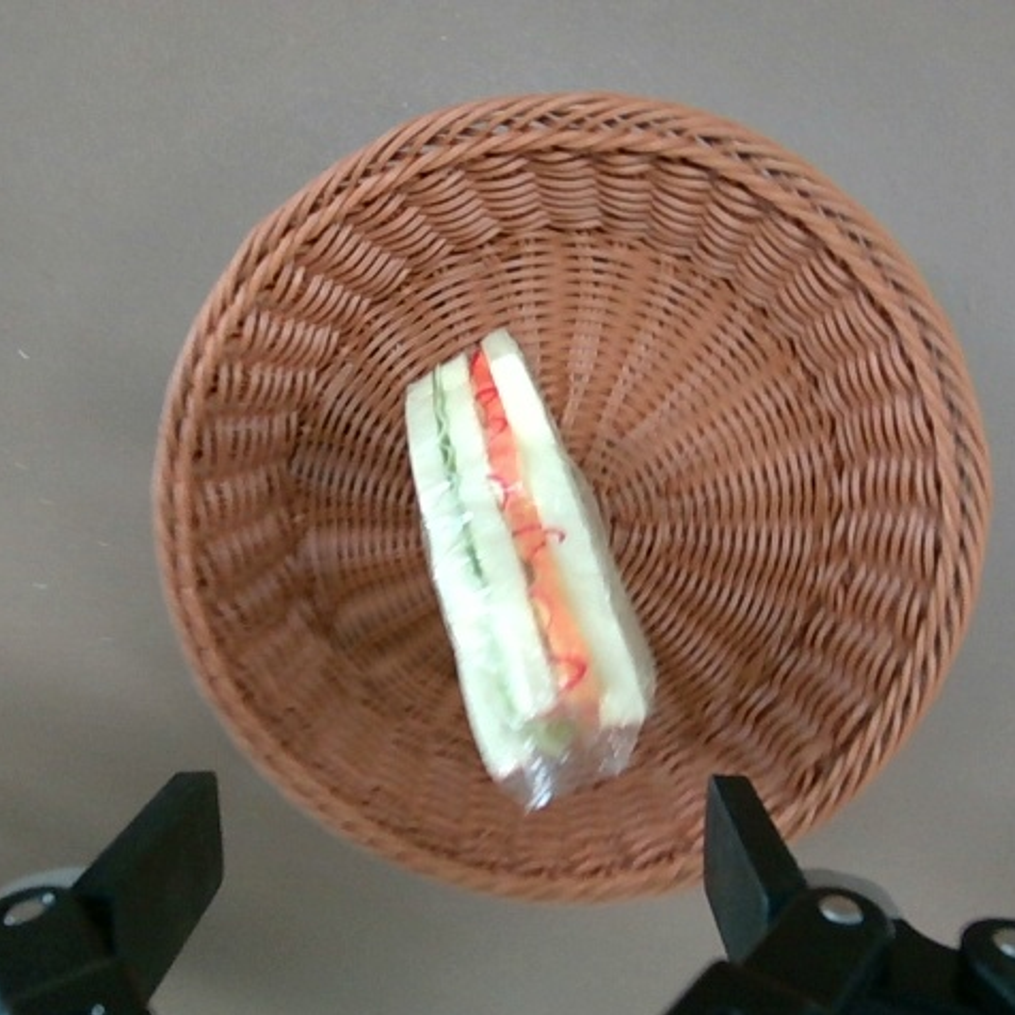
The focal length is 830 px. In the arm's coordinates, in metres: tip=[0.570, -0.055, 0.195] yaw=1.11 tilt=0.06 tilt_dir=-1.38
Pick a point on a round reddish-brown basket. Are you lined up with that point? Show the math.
Round reddish-brown basket: at (745, 357)
Going straight down, the gripper lands at: (499, 651)
Error right in the image ≈ 0.088 m
Error up in the image ≈ 0.081 m
Image right, in the arm's axes = (cos(yaw), sin(yaw)) = (cos(1.11), sin(1.11)) = (0.445, 0.896)
Image up, in the arm's axes = (-sin(yaw), cos(yaw)) = (-0.896, 0.445)
Move = error right × image right + error up × image up = 0.088 × (0.445, 0.896) + 0.081 × (-0.896, 0.445) = (-0.033, 0.115) m
New position = tip + move = (0.570, -0.055) + (-0.033, 0.115) = (0.537, 0.060) m
Length of the move = √((-0.033)² + 0.115²) = 0.120 m
Lined up (within 0.02 m)? 0.120 ≥ 0.02, so no
